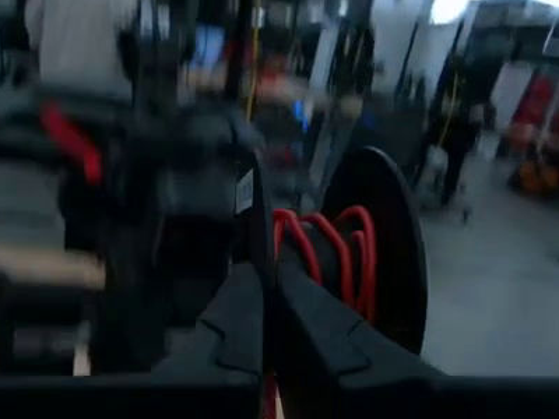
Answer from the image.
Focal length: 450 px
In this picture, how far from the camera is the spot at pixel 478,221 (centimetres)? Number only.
454.4
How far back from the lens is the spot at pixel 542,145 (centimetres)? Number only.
529.9
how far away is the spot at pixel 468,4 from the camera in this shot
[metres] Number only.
4.679
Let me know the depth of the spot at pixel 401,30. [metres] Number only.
4.576
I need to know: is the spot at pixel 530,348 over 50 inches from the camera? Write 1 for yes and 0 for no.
1
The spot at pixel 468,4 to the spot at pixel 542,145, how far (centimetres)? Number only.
176.5
